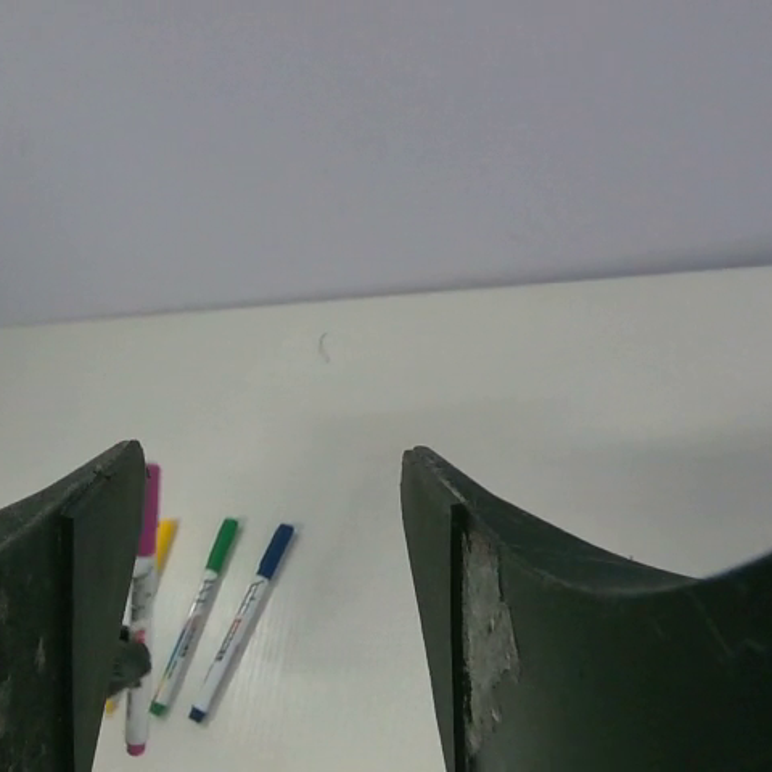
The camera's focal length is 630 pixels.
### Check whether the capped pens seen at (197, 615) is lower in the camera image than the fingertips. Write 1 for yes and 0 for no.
1

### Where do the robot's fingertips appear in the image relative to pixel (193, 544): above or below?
above

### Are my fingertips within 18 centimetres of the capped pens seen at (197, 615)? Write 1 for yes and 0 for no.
0

